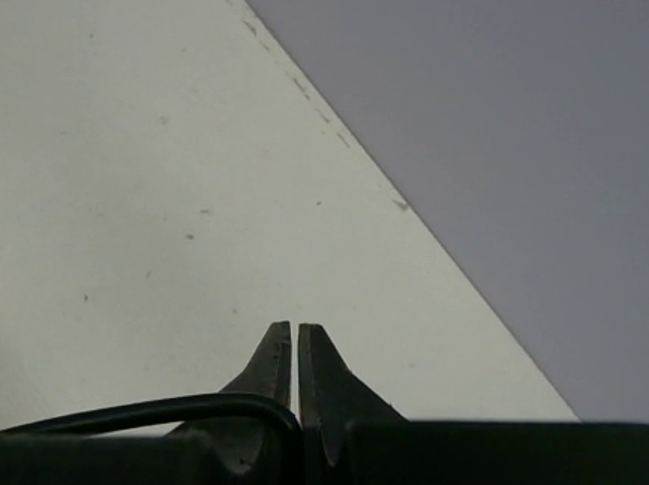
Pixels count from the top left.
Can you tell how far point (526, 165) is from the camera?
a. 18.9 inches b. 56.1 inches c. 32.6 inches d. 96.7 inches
a.
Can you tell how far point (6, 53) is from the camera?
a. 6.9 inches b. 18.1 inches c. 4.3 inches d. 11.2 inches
b.
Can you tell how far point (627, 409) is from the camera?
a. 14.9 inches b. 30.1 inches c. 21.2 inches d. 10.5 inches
c.
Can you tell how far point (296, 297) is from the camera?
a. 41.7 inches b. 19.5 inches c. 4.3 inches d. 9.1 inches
b.
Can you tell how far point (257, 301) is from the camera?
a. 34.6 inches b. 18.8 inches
b.
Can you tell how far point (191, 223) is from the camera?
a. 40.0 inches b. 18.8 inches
b.
